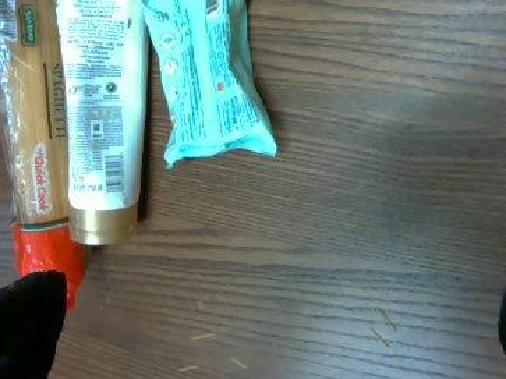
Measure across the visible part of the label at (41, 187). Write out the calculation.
Physical span ≈ 5.0 cm
Edges: (38, 144), (43, 213)
Span in pixels = √((43 - 38)² + (213 - 144)²) = 69 px
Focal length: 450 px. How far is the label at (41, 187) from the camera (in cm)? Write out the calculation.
Distance = focal length · physical span / span in pixels = 450 · 5.0 / 69 = 32.6 cm
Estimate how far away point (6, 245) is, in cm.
41.4
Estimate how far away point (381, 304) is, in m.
0.295
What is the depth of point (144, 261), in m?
0.360
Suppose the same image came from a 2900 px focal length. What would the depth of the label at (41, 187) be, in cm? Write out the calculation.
Distance = focal length · physical span / span in pixels = 2900 · 5.0 / 69 = 210.1 cm
